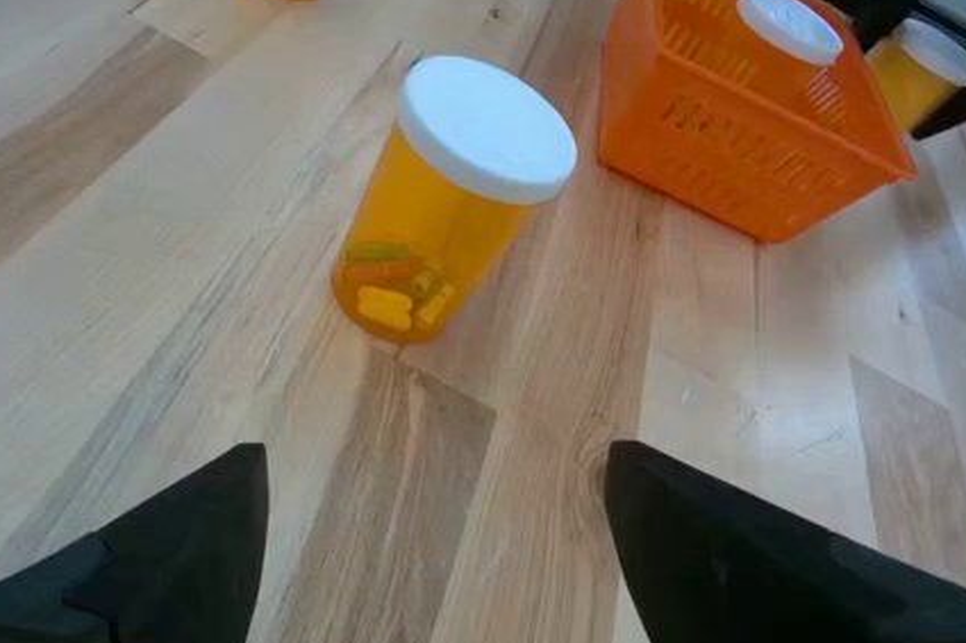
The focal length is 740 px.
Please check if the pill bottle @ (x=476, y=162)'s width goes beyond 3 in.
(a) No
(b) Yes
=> a
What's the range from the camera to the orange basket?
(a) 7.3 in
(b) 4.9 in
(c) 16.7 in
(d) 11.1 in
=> d
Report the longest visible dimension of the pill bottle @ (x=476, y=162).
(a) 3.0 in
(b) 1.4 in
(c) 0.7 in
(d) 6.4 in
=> a
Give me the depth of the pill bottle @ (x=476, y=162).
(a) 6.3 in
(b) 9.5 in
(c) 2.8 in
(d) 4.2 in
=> a
